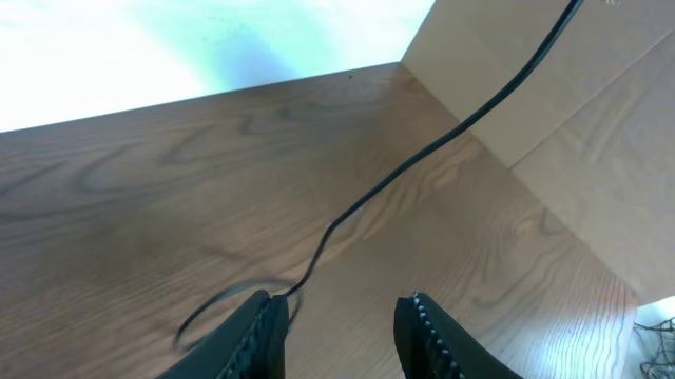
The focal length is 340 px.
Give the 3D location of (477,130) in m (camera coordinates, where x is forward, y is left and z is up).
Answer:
(0.864, -0.346, 0.151)

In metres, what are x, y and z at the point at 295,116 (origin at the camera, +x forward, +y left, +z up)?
(0.641, 0.083, 0.137)

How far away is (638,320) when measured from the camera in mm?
2123

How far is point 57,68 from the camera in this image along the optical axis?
394mm

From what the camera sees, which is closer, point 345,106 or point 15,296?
point 15,296

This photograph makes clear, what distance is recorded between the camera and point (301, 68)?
27.08 inches

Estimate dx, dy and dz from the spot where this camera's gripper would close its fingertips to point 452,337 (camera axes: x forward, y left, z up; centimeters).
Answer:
(-2.7, -2.4, 0.4)

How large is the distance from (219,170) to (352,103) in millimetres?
349

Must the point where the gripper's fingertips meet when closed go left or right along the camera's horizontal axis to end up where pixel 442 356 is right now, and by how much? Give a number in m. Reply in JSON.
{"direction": "right", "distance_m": 0.021}

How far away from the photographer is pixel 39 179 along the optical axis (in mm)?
393

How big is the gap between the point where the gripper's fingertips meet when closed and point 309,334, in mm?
354

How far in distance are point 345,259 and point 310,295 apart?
0.264 ft

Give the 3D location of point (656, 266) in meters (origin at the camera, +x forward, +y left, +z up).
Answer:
(0.708, -0.660, -0.161)

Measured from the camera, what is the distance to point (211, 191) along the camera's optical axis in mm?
477

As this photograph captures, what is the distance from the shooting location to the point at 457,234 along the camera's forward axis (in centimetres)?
63.1

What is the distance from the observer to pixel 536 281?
64.4 centimetres

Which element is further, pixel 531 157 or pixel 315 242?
pixel 531 157

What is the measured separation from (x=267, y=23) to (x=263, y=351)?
1.847 ft

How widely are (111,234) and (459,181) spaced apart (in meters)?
0.62

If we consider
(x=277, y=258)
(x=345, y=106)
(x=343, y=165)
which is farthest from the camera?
(x=345, y=106)

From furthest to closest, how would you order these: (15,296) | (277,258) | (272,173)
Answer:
(272,173), (277,258), (15,296)

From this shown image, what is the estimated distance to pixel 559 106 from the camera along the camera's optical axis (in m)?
0.72

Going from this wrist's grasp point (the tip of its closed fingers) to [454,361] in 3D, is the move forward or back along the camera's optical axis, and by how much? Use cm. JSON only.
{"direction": "back", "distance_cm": 3.3}

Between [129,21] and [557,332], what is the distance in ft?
2.61

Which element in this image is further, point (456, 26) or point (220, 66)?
point (456, 26)

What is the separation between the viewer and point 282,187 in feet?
1.74

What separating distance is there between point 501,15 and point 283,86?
0.50 m
